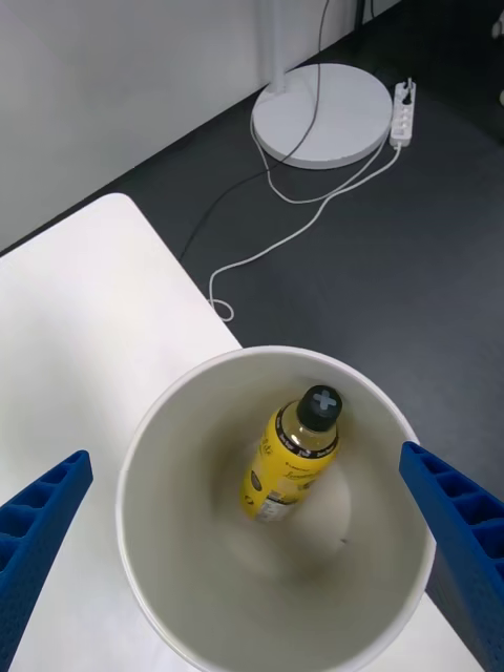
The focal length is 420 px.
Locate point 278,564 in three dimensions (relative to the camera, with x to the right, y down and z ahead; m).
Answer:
(0.030, 0.215, 0.392)

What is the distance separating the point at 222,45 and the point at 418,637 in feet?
6.064

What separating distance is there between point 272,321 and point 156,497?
1.089 meters

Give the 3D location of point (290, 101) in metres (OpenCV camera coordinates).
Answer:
(0.181, -1.014, 1.741)

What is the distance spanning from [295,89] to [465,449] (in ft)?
5.158

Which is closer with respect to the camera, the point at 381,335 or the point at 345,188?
the point at 381,335

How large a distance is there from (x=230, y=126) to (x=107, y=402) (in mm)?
1598

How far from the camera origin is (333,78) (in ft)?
5.794

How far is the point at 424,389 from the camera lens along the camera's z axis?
48.79 inches

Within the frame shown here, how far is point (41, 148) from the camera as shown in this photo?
1428mm

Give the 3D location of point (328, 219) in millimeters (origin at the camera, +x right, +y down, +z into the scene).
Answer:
(297, -442, 1525)

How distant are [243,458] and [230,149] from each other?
5.166 ft

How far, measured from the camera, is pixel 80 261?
651 mm

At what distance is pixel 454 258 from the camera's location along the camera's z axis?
4.592 ft

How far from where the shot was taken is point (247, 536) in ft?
1.355

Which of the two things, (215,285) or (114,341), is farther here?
(215,285)

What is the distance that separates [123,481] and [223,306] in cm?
116.9

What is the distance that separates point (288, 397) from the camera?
37.7 cm

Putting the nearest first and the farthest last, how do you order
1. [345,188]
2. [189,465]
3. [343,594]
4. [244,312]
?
[343,594] < [189,465] < [244,312] < [345,188]

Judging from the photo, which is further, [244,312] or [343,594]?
[244,312]

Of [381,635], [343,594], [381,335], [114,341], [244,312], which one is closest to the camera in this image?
[381,635]

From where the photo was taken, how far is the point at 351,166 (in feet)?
5.302

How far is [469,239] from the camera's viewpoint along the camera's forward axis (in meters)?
1.422
